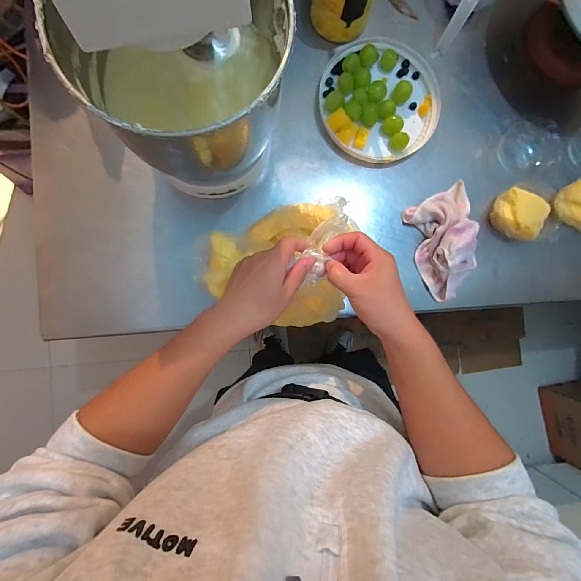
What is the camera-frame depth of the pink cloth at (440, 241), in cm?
50.3
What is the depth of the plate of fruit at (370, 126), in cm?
50.5
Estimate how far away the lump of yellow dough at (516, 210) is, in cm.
51.8
